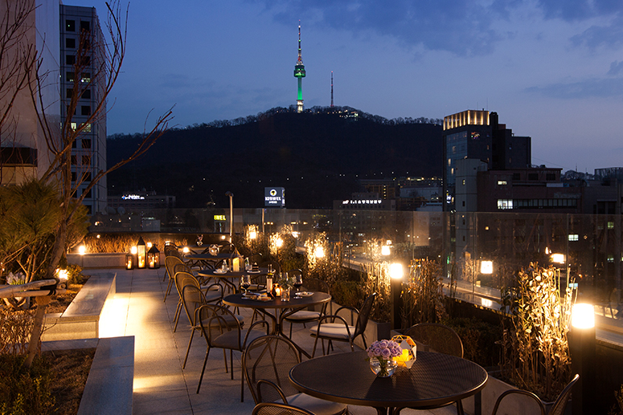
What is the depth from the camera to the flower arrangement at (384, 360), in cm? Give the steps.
Edge pixels: (384, 339), (384, 377)
Actual size parallel to the image plane ≈ 20.5 cm
Size in pixels = 377 − 339 = 38 px
Focal length ≈ 570 px
Distance = focal length × actual size / size in pixels = 570 × 20.5 / 38 = 307.5 cm
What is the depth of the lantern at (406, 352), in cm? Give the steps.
Edge pixels: (406, 335), (406, 368)
Actual size parallel to the image plane ≈ 18.6 cm
Size in pixels = 368 − 335 = 33 px
Distance = focal length × actual size / size in pixels = 570 × 18.6 / 33 = 321.3 cm
